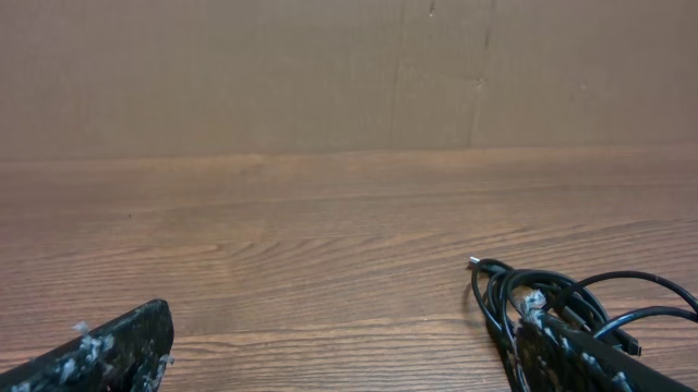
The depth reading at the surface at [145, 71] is 53.1 centimetres.
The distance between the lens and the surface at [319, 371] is 26.3 centimetres.
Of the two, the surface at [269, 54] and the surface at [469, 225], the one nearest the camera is the surface at [469, 225].
